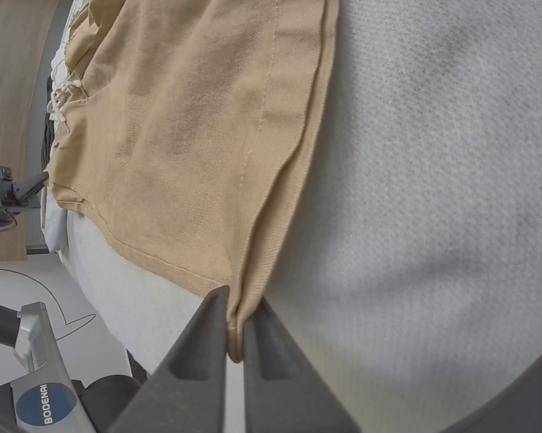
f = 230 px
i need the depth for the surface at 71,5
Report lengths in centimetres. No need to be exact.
60cm

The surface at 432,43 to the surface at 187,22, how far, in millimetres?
118mm

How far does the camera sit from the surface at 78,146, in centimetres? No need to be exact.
23cm

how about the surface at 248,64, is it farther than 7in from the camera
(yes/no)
no

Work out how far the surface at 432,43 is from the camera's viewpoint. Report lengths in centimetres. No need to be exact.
5cm

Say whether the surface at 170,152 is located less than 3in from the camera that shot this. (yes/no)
no

